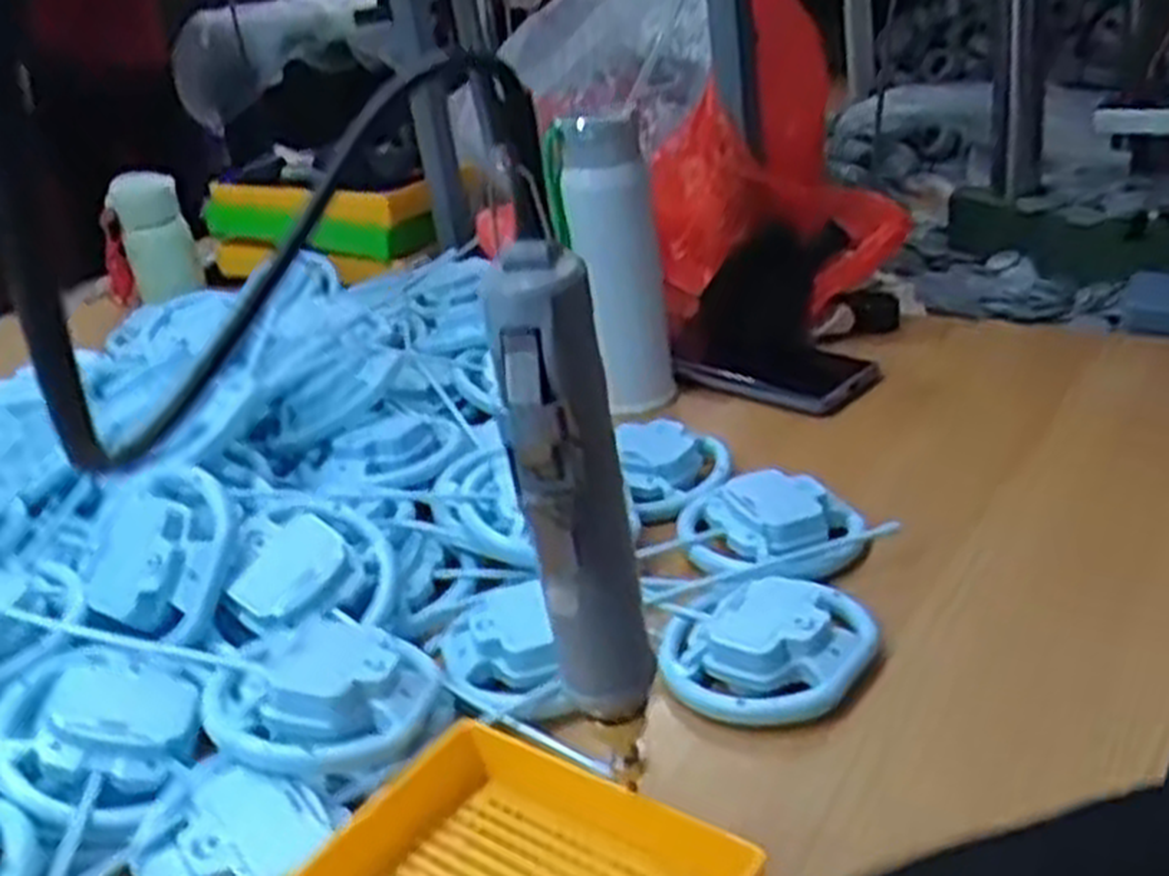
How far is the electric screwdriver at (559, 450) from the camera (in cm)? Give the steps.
Opposite edges: (526, 238), (611, 722)
Physical span across the line of sight ≈ 15.0 cm
Span in the image = √((611 - 526)² + (722 - 238)²) = 491 px
Focal length ≈ 1130 px
Distance = focal length · physical span / span in the image = 1130 · 15.0 / 491 = 34.5 cm
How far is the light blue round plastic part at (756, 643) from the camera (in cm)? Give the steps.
Opposite edges: (658, 652), (879, 651)
Physical span across the line of sight ≈ 10.7 cm
Span in the image = √((879 - 658)² + (652 - 651)²) = 221 px
Distance = focal length · physical span / span in the image = 1130 · 10.7 / 221 = 54.7 cm
